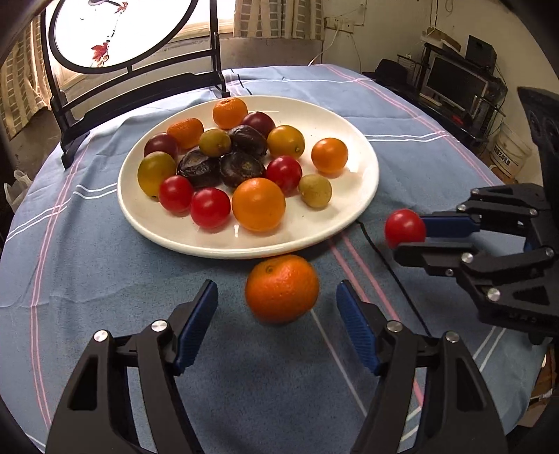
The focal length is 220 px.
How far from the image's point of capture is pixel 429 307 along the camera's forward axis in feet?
0.42

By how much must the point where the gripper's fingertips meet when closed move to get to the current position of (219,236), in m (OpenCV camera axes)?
(-0.041, -0.030, 0.022)

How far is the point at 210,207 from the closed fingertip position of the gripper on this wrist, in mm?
68

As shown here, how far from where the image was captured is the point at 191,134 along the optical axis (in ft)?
0.68

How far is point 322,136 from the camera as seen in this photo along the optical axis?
244 mm

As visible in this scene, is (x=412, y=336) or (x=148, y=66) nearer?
(x=412, y=336)

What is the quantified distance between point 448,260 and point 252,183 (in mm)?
131

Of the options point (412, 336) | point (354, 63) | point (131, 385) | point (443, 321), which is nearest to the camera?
point (412, 336)

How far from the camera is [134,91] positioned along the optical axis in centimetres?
28.1

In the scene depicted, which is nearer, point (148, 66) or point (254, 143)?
point (254, 143)

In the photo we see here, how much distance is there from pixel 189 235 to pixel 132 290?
63 millimetres

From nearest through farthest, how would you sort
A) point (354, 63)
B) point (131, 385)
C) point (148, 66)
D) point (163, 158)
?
1. point (131, 385)
2. point (163, 158)
3. point (148, 66)
4. point (354, 63)

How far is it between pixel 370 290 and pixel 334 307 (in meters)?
0.03

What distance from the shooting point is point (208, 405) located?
0.293 ft

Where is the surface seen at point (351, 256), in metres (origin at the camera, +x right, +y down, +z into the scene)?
(0.058, 0.021, 0.157)

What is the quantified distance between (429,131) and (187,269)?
455 mm

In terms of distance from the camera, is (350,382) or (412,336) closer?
(412,336)

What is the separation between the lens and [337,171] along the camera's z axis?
193 millimetres

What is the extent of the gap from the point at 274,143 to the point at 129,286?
6.96 inches

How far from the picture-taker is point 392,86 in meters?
0.86

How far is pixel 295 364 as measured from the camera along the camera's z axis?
0.11 m

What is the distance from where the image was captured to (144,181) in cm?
15.6

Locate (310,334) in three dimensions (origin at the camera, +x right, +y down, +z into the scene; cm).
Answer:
(2.1, 6.5, 12.1)

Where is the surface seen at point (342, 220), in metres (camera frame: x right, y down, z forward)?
(0.042, -0.006, 0.133)

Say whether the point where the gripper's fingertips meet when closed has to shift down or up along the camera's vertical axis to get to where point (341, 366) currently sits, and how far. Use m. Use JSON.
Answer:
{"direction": "down", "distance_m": 0.048}

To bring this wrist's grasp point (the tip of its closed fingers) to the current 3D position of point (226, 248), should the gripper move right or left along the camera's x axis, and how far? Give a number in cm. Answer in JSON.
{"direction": "left", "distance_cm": 3.3}

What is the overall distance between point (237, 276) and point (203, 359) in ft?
0.20
